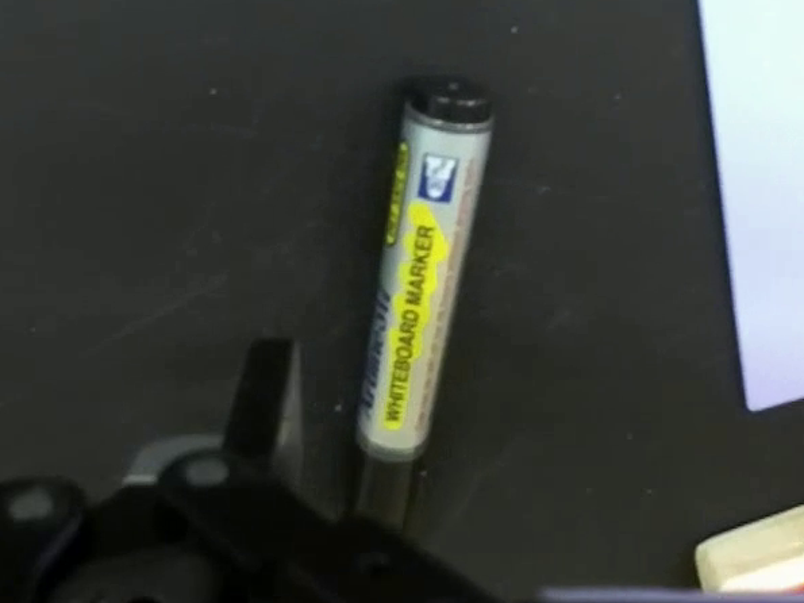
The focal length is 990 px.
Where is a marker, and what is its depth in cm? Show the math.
Location: (450, 116)
Edge pixels: (377, 294), (453, 306)
Size in pixels = √((453 - 377)² + (306 - 294)²) = 77 px
Physical size ≈ 1.7 cm
Depth = focal length · physical size / size in pixels = 990 · 1.7 / 77 = 21.9 cm
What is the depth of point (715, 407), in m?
0.268
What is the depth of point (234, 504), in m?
0.109
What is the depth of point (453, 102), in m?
0.200
